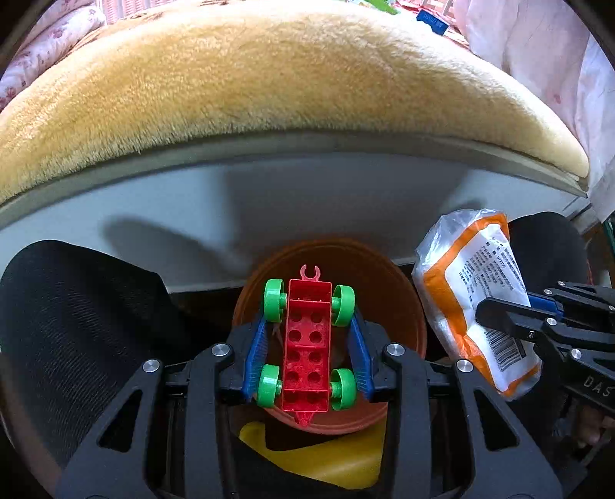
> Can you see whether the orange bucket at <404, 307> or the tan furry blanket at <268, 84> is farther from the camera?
orange bucket
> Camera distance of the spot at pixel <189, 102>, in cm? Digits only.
8
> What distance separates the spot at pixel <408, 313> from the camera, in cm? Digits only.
29
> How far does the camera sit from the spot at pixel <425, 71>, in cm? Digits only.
9
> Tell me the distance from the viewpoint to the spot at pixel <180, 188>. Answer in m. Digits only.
0.17
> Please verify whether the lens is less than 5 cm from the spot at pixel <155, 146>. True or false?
false
